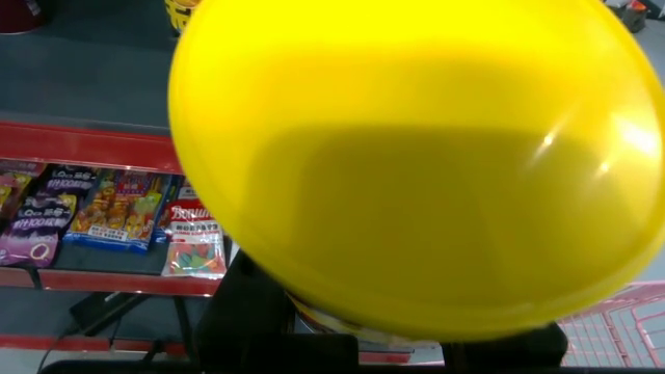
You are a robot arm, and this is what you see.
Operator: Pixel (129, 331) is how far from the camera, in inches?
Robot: 38.4 inches
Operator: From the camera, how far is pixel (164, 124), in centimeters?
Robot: 35.6 centimeters
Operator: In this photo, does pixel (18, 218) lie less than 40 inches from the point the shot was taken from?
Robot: yes
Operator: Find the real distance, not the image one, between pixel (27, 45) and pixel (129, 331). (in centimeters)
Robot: 84.0 centimeters
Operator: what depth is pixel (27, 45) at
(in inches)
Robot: 16.2 inches
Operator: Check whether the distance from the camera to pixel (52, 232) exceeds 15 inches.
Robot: yes
